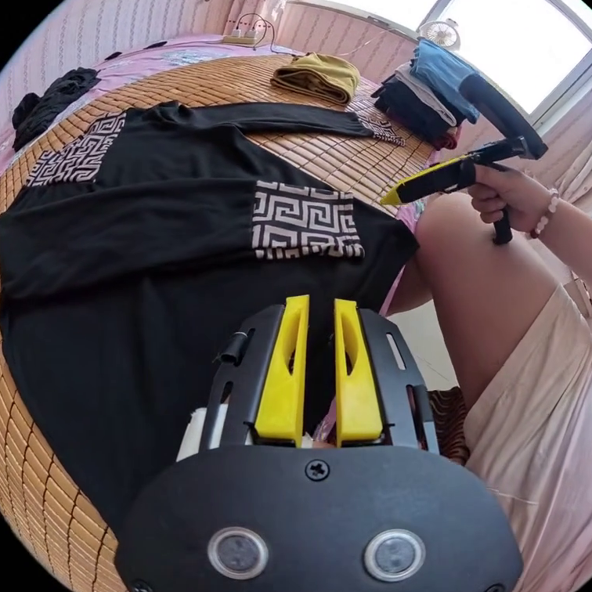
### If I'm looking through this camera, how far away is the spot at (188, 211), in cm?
The depth is 21.4 centimeters.

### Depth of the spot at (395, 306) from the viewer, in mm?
Depth: 463 millimeters.

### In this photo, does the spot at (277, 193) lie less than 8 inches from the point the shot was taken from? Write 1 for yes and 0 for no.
0

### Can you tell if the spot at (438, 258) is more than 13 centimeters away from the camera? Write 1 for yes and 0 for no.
1

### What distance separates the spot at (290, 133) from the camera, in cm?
Estimated at 33.2 centimeters.

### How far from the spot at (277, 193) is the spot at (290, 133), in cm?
I get 18.8 centimeters.

